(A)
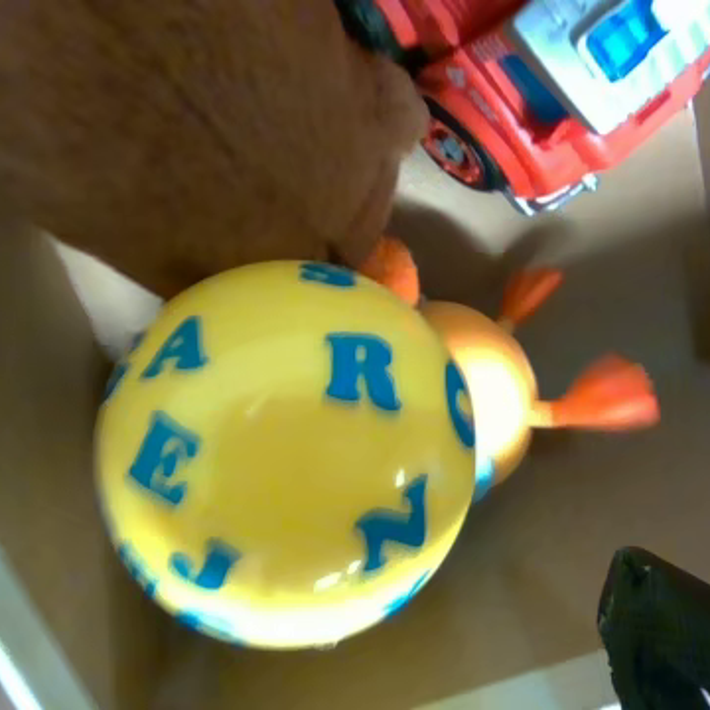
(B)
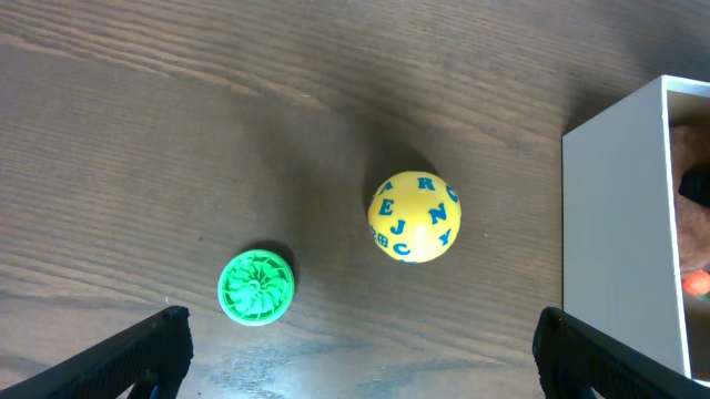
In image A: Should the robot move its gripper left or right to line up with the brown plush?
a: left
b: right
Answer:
a: left
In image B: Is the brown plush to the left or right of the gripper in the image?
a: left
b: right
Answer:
b: right
